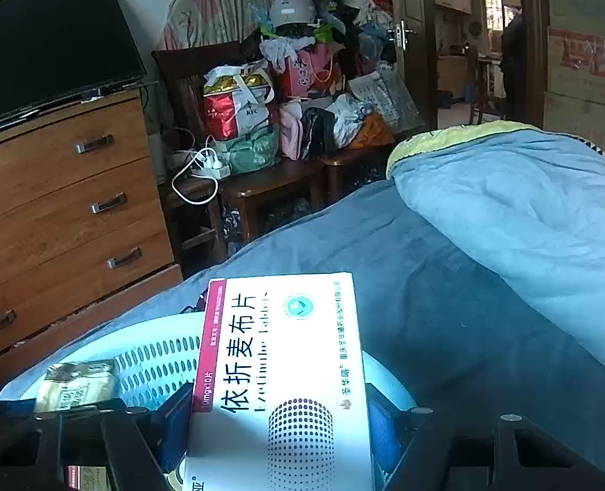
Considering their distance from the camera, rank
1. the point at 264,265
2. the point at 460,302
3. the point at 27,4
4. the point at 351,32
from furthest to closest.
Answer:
the point at 351,32
the point at 27,4
the point at 264,265
the point at 460,302

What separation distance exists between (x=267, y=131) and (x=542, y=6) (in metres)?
1.339

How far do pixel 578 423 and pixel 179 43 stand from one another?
1.799 metres

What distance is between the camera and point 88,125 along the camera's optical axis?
3.432 feet

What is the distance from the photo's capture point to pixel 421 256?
2.437ft

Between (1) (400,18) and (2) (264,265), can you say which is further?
(1) (400,18)

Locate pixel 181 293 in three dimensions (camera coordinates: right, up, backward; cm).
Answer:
(-20.6, -7.9, -67.5)

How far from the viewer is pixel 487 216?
2.335ft

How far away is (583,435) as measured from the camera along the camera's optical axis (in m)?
0.365

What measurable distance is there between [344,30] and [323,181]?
0.815 m

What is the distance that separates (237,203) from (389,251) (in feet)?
2.658

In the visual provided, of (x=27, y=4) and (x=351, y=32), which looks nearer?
(x=27, y=4)

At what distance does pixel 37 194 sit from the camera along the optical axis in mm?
981

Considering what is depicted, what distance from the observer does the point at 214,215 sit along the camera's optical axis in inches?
60.07

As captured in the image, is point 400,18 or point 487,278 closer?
point 487,278

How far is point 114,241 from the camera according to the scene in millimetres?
1200

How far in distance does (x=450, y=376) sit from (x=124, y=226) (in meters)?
1.074

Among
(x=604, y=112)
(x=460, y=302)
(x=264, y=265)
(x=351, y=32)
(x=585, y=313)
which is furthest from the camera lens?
(x=351, y=32)

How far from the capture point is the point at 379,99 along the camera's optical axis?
1963mm

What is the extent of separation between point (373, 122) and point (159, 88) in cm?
96.4

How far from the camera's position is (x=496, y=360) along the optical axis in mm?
494

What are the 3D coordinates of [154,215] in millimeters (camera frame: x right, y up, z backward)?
(-479, 106, -1285)

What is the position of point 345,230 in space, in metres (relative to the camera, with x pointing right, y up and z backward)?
(0.089, 0.031, -0.857)
